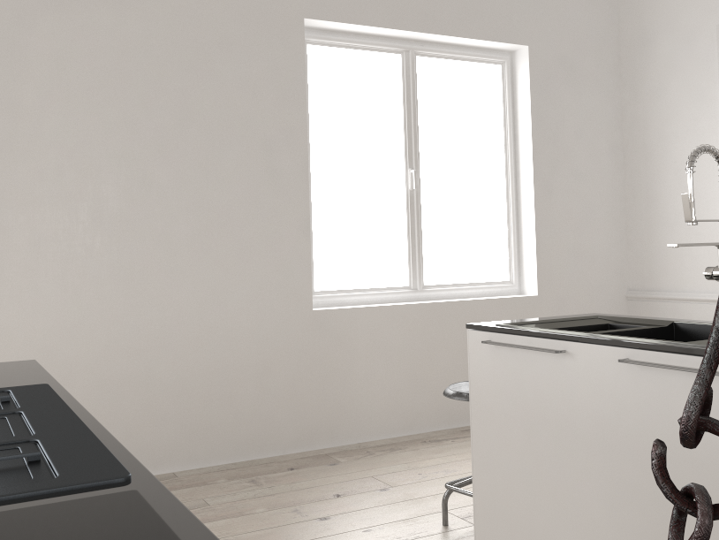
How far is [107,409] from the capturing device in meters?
4.14

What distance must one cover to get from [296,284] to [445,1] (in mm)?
2168

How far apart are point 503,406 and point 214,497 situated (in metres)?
1.77

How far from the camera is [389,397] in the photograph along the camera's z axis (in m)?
4.96

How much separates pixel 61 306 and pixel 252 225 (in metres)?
1.13

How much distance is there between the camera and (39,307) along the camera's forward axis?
397 centimetres

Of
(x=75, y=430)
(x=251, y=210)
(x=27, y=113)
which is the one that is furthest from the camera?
(x=251, y=210)

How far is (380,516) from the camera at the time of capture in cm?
347

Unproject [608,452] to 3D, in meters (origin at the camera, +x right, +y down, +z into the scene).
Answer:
(0.71, 0.52, 2.27)

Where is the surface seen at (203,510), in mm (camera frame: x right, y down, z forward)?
(-715, 1099, 3620)

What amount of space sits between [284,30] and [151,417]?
2.36 metres

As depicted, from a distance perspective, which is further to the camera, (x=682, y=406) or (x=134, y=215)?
(x=134, y=215)

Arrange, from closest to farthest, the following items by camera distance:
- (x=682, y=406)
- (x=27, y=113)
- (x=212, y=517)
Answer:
(x=682, y=406)
(x=212, y=517)
(x=27, y=113)

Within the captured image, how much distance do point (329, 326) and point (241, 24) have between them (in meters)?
1.86

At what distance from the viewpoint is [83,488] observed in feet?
2.99

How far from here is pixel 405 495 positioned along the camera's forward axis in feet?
12.3

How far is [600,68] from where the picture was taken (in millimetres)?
5823

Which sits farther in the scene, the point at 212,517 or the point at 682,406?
the point at 212,517

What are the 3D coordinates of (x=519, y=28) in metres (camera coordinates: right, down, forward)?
(1.13, -1.70, 5.46)

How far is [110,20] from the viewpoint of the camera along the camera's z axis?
413 centimetres

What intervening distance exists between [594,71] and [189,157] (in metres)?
3.19

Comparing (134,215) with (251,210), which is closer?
(134,215)

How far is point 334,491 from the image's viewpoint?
12.6ft
